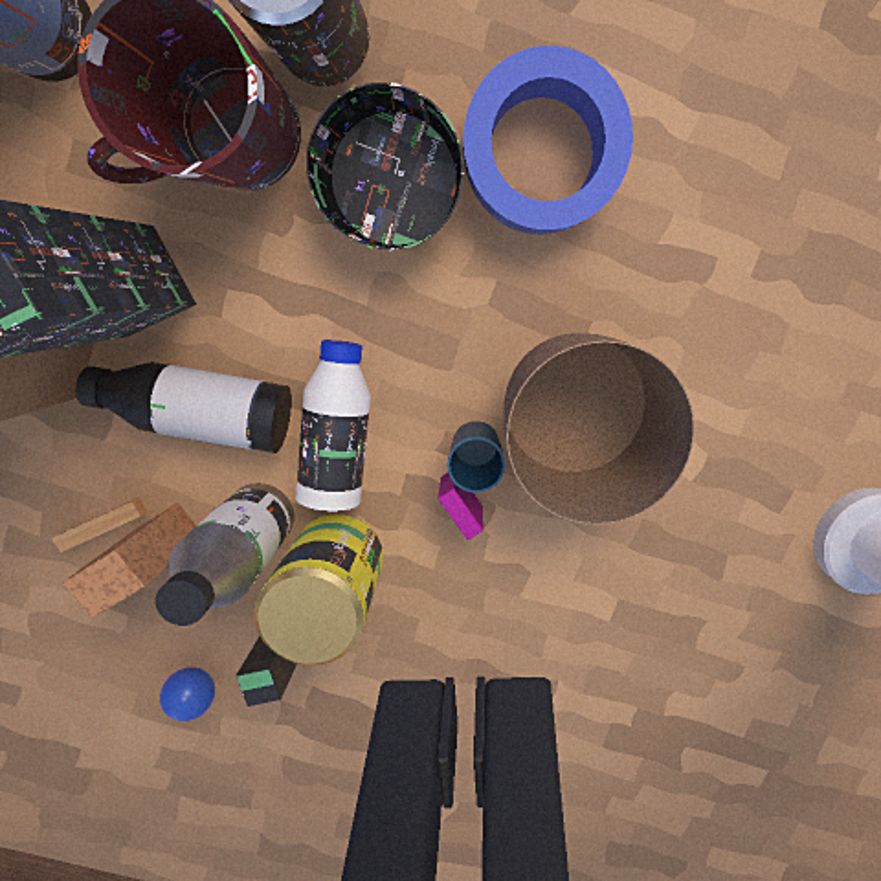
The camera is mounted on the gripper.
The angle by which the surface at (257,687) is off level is 0 degrees.
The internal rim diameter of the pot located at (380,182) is 100 millimetres.
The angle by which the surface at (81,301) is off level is 90 degrees.
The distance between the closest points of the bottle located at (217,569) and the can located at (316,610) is 7 millimetres.
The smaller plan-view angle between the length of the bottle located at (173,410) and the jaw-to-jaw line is 13 degrees.
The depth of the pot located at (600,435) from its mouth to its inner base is 106 millimetres.
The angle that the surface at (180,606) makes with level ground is 0 degrees.
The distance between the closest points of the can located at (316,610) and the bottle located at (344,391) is 19 millimetres.
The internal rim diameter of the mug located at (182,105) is 86 millimetres.
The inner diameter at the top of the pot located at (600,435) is 119 millimetres.
